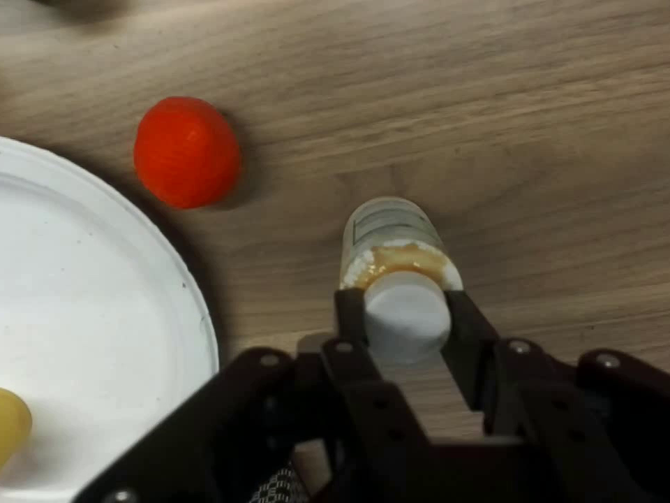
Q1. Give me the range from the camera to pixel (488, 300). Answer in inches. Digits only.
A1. 10.0

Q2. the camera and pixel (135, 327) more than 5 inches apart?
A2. yes

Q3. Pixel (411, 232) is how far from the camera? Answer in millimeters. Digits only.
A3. 180

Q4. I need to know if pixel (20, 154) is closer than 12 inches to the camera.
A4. yes

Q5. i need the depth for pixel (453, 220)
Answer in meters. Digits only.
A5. 0.243

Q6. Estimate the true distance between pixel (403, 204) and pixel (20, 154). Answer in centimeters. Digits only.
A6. 16.7

